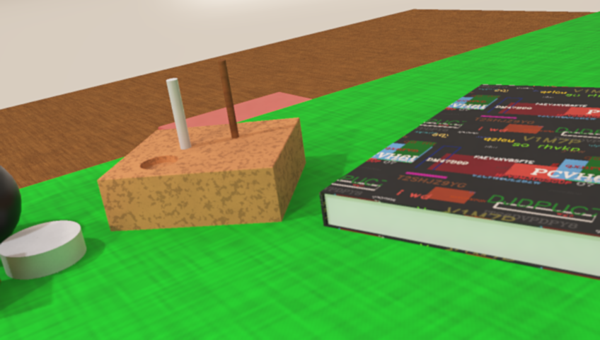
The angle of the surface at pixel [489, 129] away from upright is 90 degrees.
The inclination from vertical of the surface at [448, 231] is 0 degrees.
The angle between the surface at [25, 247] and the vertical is 90 degrees.
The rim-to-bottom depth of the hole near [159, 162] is 0.5 cm.
